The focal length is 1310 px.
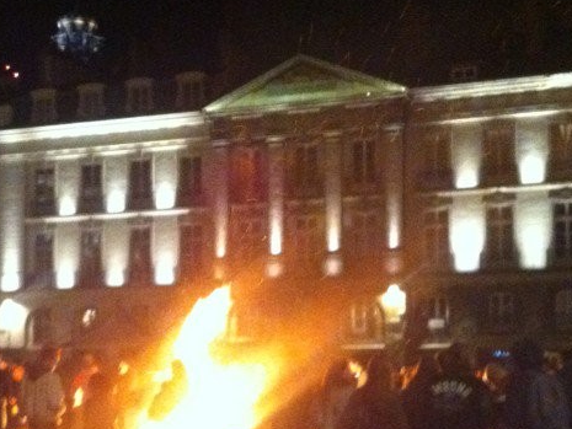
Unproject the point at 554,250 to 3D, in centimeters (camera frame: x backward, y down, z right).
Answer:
(-5573, 153, 1125)

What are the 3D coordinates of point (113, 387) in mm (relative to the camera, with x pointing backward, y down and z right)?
(-14210, 1906, -1893)

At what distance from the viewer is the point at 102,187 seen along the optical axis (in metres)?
63.8

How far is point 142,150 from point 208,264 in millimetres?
6717

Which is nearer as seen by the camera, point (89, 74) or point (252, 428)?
point (252, 428)

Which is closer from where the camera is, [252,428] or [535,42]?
[252,428]

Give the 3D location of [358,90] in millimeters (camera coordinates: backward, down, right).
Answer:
(-59308, -5539, 3224)

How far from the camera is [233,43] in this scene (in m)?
64.7

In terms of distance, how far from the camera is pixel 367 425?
12193 mm

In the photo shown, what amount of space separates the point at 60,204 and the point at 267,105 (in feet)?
38.9

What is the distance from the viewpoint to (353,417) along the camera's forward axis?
12588mm

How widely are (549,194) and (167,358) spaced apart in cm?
4122

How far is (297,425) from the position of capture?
13238 mm

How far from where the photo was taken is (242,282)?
6036cm

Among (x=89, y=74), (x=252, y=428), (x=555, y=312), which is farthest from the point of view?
(x=89, y=74)

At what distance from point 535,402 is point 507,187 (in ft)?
151

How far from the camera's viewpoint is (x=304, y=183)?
200 feet

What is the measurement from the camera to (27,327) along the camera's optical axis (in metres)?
64.2

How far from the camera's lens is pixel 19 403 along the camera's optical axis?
15.8 m

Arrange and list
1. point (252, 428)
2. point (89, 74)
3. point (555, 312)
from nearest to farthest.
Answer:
point (252, 428) < point (555, 312) < point (89, 74)

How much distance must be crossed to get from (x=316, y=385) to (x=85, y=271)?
50.1 metres

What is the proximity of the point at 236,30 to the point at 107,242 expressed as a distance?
40.4ft
